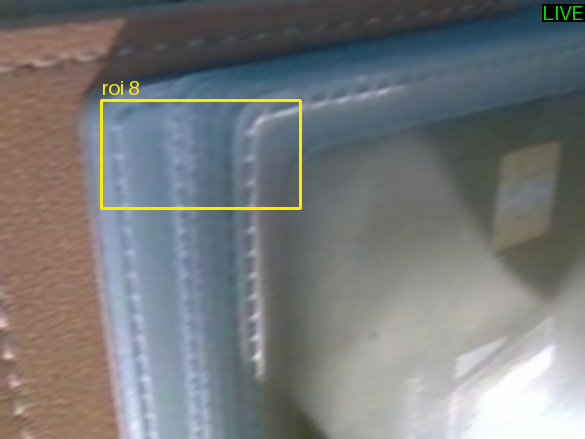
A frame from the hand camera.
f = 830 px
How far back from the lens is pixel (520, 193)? 8.2 centimeters
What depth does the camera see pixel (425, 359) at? 8.5 centimeters
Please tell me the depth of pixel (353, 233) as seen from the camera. 7.3 centimeters
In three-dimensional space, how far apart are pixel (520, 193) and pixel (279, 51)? 2.9 centimeters
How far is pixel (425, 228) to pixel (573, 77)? 2.2 centimeters
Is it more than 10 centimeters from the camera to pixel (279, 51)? no
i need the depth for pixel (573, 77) 8.0 centimeters
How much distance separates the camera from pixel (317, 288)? 7.3 centimeters
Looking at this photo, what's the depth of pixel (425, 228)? 7.7 centimeters
